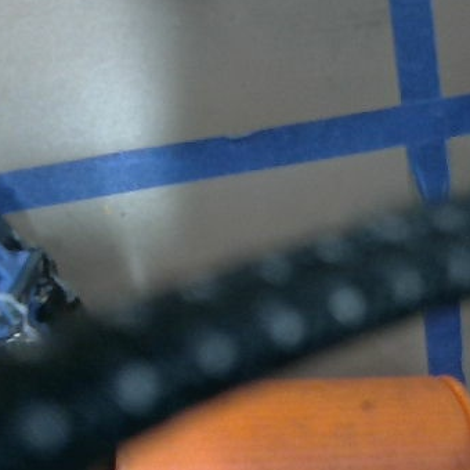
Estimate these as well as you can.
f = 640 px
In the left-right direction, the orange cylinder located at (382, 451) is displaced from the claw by 15 millimeters to the right.
